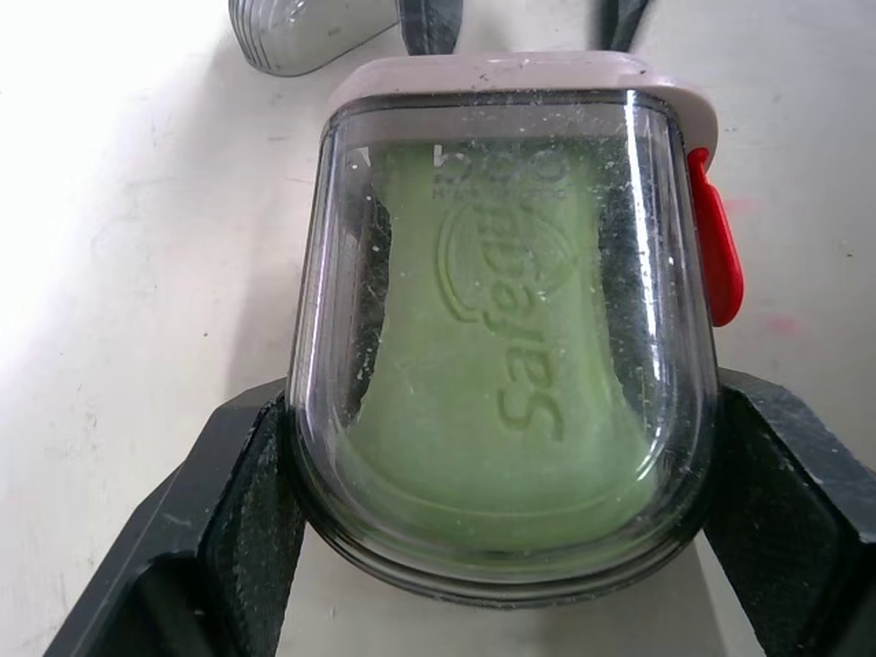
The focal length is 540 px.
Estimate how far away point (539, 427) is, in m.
0.07
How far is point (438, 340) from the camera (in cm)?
7.8
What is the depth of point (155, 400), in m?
0.13
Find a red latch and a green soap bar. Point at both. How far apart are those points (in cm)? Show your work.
Red latch: at (726, 286), depth ~ 9.5 cm
Green soap bar: at (494, 437), depth ~ 7.3 cm
Gap across the image ~ 4.8 cm
Depth gap = 9.5 - 7.3 = 2.2 cm
Straight-line distance = sqrt(gap across the image**2 + depth gap**2) = sqrt(4.8**2 + 2.2**2) = 5.3 cm
